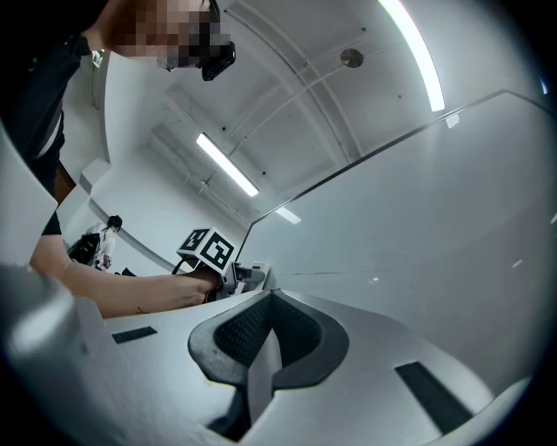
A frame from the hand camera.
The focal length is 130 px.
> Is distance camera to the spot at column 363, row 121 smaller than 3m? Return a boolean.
True
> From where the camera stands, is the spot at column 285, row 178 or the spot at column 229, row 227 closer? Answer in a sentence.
Of the spot at column 285, row 178 and the spot at column 229, row 227, the camera is closer to the spot at column 285, row 178.
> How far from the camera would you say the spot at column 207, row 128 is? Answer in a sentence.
The estimated depth of the spot at column 207, row 128 from the camera is 1.8m.
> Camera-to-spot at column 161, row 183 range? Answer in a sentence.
The z-distance from the camera to the spot at column 161, row 183 is 2.1m.
